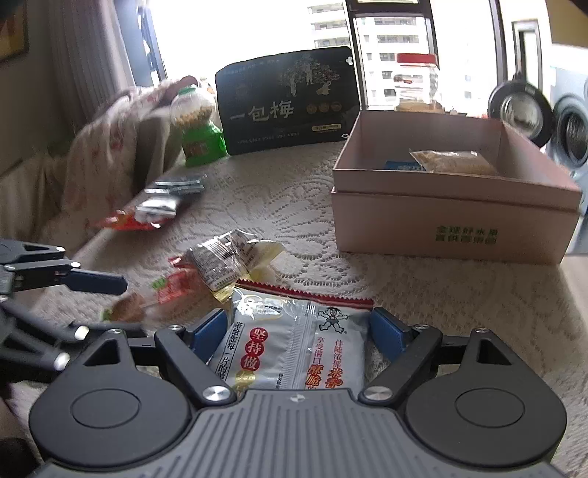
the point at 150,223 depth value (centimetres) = 27.6
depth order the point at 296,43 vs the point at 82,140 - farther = point at 296,43
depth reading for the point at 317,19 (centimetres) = 179.5
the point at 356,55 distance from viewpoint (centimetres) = 190.0
